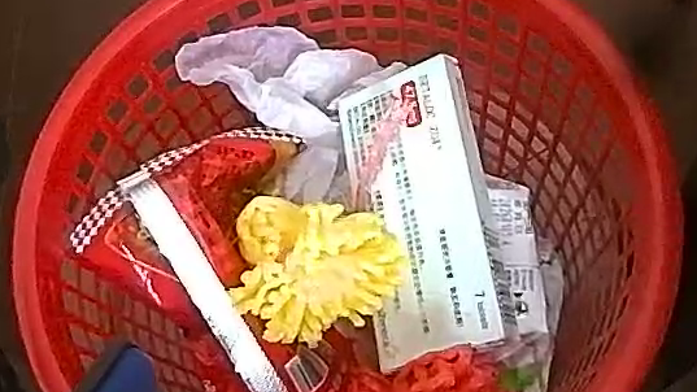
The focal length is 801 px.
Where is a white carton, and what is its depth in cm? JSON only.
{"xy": [431, 209], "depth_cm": 26.6}
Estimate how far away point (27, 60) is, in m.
0.97
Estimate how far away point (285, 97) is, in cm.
27.8
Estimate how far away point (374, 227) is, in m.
0.26
